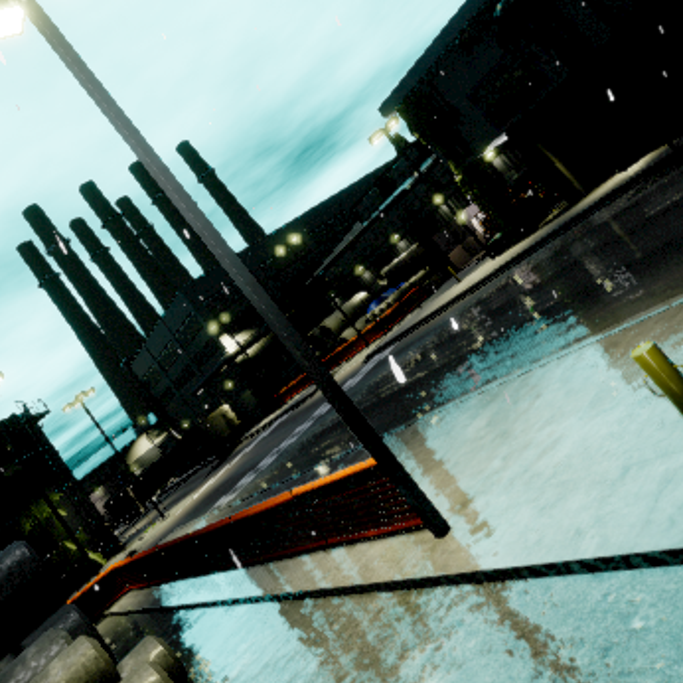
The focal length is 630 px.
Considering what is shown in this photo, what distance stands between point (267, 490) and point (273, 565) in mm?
8869

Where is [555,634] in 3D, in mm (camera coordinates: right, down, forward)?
(1672, 2257, 5608)

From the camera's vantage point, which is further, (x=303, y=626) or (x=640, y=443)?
(x=303, y=626)

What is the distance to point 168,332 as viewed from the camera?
222 ft

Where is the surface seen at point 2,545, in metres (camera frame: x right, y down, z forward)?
(-20.79, 12.14, 39.80)

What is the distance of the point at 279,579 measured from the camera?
39.0 feet

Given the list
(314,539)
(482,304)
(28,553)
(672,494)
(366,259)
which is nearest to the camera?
(672,494)

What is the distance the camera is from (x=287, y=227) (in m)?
70.0

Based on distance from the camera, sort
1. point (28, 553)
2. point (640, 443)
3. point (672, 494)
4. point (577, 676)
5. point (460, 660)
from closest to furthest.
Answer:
point (577, 676), point (672, 494), point (460, 660), point (640, 443), point (28, 553)

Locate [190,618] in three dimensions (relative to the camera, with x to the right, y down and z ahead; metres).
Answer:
(-3.37, 5.90, 14.79)

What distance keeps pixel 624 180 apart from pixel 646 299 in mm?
16162

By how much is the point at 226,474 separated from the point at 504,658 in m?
37.7

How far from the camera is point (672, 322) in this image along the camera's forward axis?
8994 mm

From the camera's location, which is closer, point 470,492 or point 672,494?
point 672,494

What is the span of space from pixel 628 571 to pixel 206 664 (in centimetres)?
805

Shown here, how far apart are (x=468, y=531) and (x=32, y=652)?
8267 millimetres

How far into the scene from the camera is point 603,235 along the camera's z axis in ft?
65.7

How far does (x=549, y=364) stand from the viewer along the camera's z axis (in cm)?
1138

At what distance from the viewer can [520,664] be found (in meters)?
5.62

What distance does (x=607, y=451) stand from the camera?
723 centimetres

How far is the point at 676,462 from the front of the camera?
610 centimetres

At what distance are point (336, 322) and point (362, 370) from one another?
15715 mm

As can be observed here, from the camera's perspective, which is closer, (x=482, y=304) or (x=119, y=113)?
(x=119, y=113)
